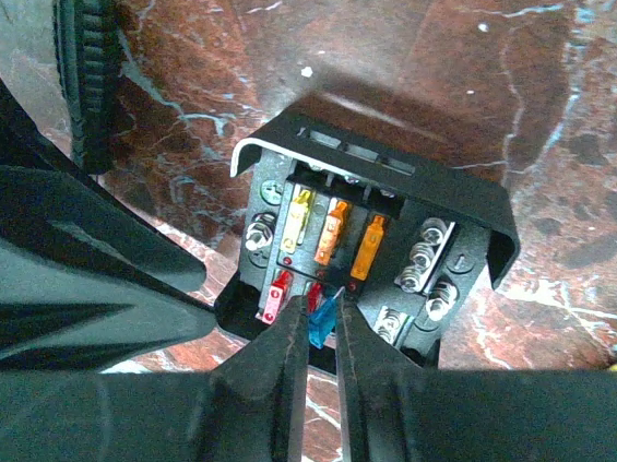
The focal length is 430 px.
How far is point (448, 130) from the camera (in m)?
0.139
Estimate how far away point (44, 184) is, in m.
0.132
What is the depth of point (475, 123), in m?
0.135
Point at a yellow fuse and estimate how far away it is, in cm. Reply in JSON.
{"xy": [375, 232], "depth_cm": 13.8}
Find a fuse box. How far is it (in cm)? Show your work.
Position in the image: (358, 215)
Opposite edges: (246, 222), (513, 261)
Span in pixels = sqrt((513 - 246)**2 + (261 - 222)**2) = 270 px
Real span ~ 9.1 cm
Distance from the camera = focal length * real span / span in pixels = 430 * 9.1 / 270 = 14.5 cm
